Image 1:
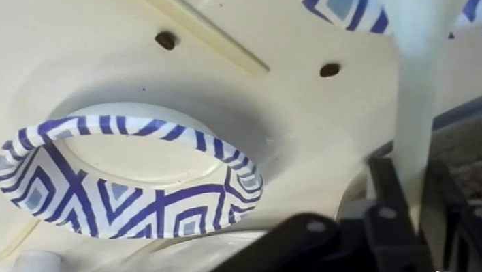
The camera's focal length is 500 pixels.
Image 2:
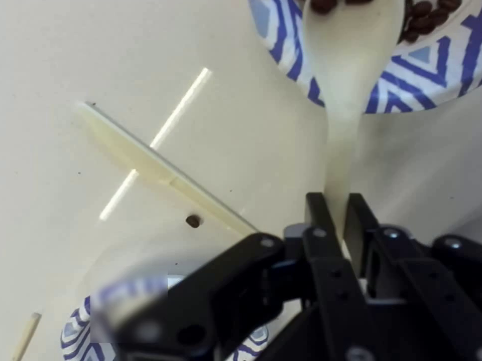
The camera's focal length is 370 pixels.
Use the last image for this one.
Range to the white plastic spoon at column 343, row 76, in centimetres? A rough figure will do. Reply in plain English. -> It's about 14cm away.
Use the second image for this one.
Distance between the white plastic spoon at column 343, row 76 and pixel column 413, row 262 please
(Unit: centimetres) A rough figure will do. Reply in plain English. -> approx 8cm
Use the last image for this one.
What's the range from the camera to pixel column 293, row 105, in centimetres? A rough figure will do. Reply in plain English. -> Around 22cm.
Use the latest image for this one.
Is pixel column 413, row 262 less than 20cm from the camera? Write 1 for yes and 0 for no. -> 1
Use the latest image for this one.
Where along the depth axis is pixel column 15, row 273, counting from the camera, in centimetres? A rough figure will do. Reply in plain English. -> 28cm, roughly.
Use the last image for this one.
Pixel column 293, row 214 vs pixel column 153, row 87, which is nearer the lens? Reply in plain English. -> Closer: pixel column 153, row 87
